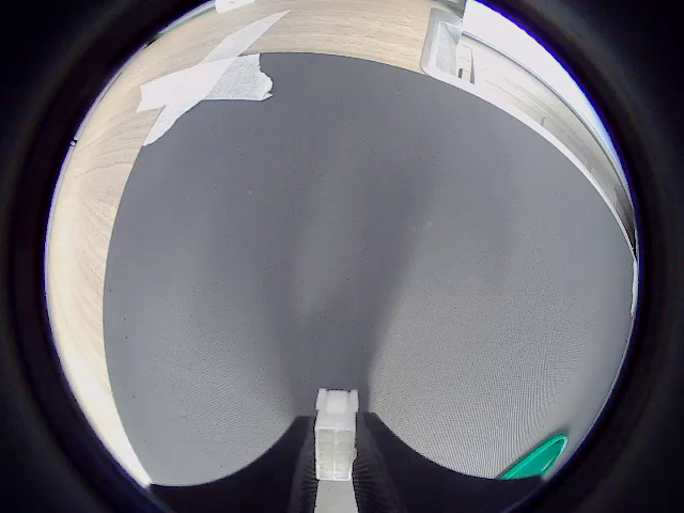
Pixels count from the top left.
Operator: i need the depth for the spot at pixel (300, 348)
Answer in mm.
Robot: Maybe 86 mm.
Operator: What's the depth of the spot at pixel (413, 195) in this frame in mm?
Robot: Somewhere near 87 mm.
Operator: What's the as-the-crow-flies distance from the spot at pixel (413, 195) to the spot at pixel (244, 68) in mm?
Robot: Estimated: 92 mm.
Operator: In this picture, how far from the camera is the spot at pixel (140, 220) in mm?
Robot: Depth: 90 mm.
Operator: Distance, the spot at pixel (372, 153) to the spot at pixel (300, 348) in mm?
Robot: About 63 mm.
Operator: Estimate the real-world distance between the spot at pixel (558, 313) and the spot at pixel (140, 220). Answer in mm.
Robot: Straight line: 170 mm.
